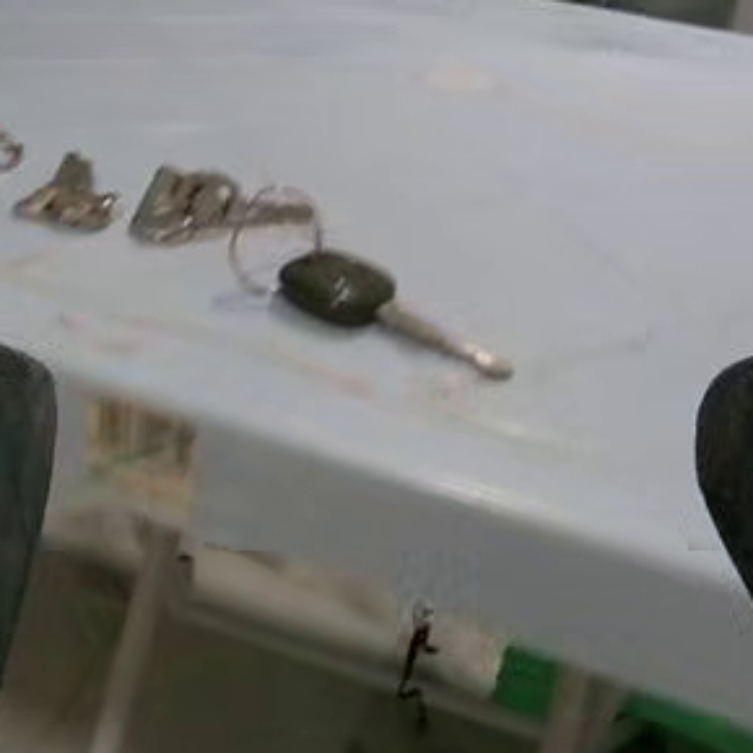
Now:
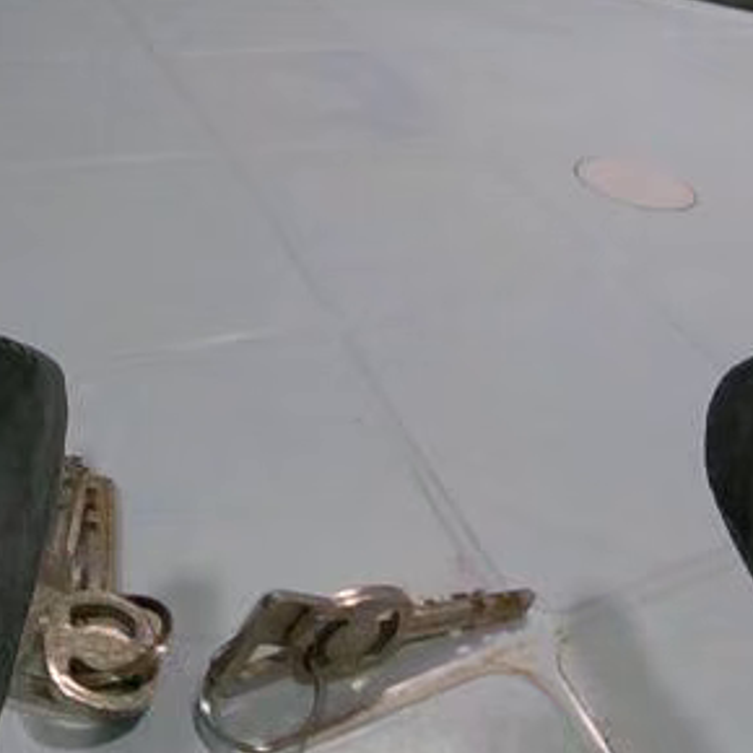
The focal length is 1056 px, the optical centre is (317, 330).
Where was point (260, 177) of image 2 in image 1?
[202, 72]
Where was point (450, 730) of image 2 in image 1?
[261, 243]
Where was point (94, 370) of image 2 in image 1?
[85, 132]
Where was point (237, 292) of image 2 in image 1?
[176, 112]
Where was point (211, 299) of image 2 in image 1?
[160, 114]
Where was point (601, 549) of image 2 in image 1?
[370, 203]
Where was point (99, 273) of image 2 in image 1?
[91, 101]
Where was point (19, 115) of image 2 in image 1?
[41, 40]
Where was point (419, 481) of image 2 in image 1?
[270, 177]
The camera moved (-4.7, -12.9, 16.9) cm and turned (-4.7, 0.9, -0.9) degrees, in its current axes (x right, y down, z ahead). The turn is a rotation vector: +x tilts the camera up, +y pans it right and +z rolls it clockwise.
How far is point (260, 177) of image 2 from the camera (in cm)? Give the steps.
Match in image 1: (202, 72)
Lens distortion: small
Without the rotation = (202, 72) rotated by (4.7, -0.9, 0.9) degrees = (187, -24)
Parallax in y = -24 - 177 = -201 px
Pixels from centre = -24 - 330 = -354 px
Depth = (focal length · move down - pixels from centre · move ahead) / parallax = (1056 · (-12.9) - (-354) · 16.9) / (-201) = (-13622.4 - (-5982.6)) / (-201) = -7639.8 / (-201) = 38.0 cm
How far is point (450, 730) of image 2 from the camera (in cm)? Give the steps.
Match in image 1: (261, 243)
Lens distortion: small
Without the rotation = (261, 243) rotated by (4.7, -0.9, 0.9) degrees = (246, 154)
Parallax in y = 154 - 730 = -576 px
Pixels from centre = 154 - 330 = -176 px
Depth = (focal length · move down - pixels from centre · move ahead) / parallax = (1056 · (-12.9) - (-176) · 16.9) / (-576) = (-13622.4 - (-2974.4)) / (-576) = -10648 / (-576) = 18.5 cm
